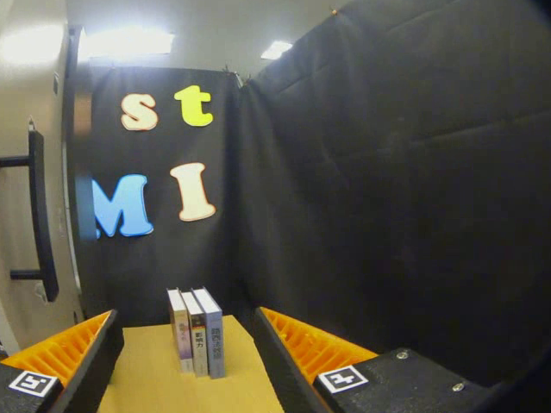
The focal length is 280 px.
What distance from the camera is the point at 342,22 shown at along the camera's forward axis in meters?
0.768

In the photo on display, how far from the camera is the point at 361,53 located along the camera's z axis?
2.392 feet

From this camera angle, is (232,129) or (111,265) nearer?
(111,265)

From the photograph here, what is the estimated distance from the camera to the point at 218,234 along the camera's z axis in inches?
44.60

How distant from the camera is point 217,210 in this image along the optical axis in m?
1.157

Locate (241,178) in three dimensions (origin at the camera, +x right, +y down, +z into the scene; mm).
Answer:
(-151, -138, 1210)

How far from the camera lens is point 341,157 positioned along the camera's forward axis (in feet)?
2.775

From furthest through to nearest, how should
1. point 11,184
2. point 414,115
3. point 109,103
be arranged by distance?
point 109,103, point 414,115, point 11,184

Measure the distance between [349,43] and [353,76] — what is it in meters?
0.144

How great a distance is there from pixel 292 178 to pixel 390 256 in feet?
1.636

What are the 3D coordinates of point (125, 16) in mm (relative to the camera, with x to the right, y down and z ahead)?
(-1233, -2068, 1742)

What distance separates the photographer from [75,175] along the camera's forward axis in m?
0.369

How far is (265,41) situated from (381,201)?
3.082 meters

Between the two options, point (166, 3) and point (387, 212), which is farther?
point (166, 3)

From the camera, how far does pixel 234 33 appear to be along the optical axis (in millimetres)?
2553

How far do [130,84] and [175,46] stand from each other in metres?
2.128

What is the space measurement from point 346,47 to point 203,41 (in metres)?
2.632

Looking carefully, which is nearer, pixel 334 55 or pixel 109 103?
pixel 334 55

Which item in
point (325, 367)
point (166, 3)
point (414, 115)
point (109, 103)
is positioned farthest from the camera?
point (166, 3)

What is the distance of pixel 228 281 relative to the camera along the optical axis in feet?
3.631

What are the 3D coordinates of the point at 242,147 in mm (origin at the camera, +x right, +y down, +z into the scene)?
(-144, -311, 1249)

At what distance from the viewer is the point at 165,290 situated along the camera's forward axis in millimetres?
982

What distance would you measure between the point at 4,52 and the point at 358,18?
0.982 m
